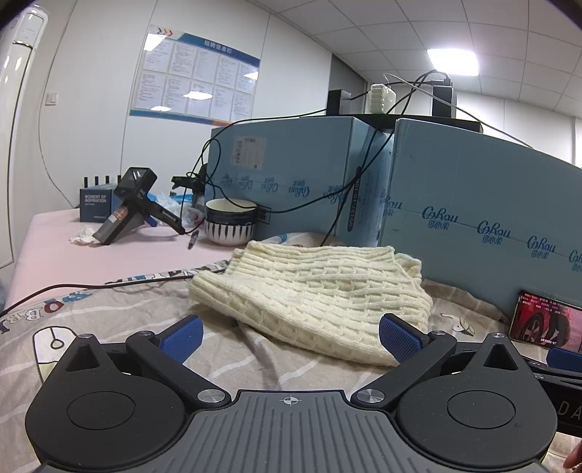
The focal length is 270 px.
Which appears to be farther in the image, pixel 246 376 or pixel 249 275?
pixel 249 275

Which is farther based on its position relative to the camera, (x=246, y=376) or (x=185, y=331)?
(x=246, y=376)

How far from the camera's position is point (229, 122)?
2.12 meters

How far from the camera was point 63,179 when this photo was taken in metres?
1.26

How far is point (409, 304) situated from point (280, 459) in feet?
0.78

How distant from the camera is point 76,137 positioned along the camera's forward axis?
1.24 meters

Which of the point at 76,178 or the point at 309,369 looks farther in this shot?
the point at 76,178

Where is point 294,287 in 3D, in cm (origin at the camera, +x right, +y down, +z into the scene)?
(0.2, 4.1, 31.2)

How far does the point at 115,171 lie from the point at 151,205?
4.831ft

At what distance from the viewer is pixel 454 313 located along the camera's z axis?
309mm

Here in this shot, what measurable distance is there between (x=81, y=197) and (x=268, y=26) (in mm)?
2551

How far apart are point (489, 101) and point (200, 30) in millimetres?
3564

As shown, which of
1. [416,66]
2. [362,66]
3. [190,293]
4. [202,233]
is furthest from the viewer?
[362,66]

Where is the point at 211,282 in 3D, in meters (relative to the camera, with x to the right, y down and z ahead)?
(-0.078, 0.031, 0.255)

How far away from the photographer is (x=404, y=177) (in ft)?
1.17

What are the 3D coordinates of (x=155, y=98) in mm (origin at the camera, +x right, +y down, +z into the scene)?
(-998, -1118, 1576)

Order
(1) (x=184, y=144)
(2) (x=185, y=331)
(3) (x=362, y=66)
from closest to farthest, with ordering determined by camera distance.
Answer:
(2) (x=185, y=331)
(1) (x=184, y=144)
(3) (x=362, y=66)

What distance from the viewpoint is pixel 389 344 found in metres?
0.12

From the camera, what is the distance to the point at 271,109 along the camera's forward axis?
7.892 ft

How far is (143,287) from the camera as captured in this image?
11.18 inches

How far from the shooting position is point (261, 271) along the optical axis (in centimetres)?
34.1

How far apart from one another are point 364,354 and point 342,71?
377.5 cm

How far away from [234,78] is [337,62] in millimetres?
1690
